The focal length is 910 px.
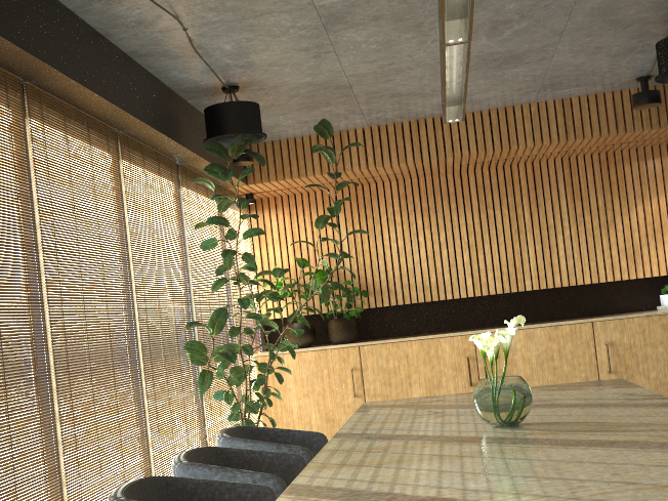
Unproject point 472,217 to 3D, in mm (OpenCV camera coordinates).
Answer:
(1598, -373, 10616)

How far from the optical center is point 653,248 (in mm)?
10158

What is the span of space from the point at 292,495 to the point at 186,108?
16.0 feet

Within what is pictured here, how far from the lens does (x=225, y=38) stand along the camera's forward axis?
6.11m

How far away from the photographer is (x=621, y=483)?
2.95 m

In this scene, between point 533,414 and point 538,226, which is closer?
point 533,414

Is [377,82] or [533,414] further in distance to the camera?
[377,82]

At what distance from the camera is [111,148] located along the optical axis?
20.8 ft

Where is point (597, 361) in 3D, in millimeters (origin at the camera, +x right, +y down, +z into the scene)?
(2749, 1159, 9577)

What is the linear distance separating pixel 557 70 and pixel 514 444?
4.91 m

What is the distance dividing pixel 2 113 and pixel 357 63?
310 centimetres

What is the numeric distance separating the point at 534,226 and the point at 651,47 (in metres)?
2.99

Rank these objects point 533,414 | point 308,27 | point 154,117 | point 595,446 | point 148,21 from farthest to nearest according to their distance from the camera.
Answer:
point 154,117
point 308,27
point 148,21
point 533,414
point 595,446

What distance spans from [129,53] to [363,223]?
4.83m

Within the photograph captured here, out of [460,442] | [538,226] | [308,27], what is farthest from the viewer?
[538,226]

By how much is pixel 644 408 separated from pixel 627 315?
16.6 ft

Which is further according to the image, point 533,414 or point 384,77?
point 384,77

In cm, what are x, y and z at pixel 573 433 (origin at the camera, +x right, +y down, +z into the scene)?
(107, 82, 409)

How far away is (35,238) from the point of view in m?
4.94

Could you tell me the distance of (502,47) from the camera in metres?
7.16

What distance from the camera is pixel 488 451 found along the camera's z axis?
3845mm

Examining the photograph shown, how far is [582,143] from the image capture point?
373 inches

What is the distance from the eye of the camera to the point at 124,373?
19.8 feet
